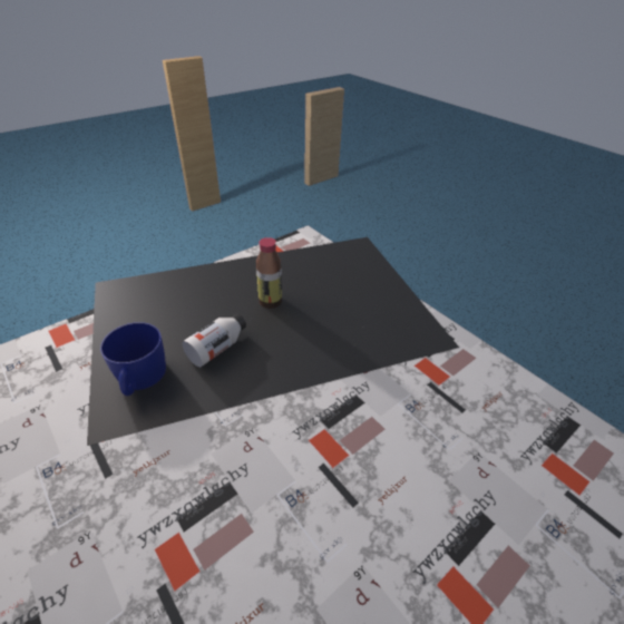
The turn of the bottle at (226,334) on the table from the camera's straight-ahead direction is 39 degrees.
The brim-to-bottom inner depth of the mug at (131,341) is 69 mm.
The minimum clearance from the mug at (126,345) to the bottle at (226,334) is 30 mm.
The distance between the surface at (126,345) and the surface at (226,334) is 166 mm.
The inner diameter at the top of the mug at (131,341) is 85 mm.
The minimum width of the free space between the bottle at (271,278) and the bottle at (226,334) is 74 mm.
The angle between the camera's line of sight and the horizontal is 42 degrees.
